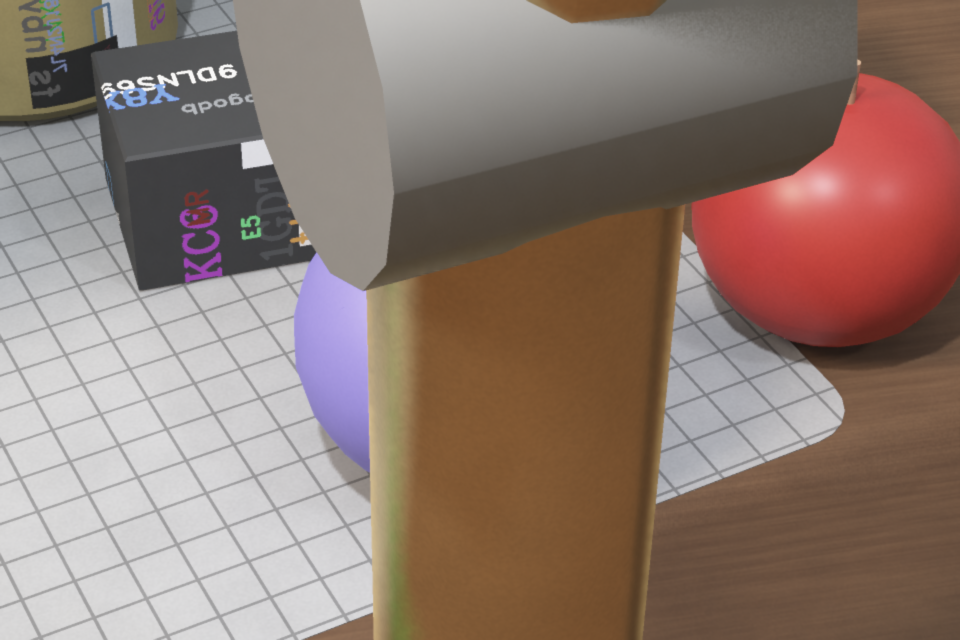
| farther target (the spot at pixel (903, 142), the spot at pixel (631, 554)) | The spot at pixel (903, 142) |
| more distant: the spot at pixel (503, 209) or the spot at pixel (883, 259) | The spot at pixel (883, 259) |
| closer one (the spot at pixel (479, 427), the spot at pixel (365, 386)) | The spot at pixel (479, 427) |
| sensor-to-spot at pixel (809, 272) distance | 0.46 m |
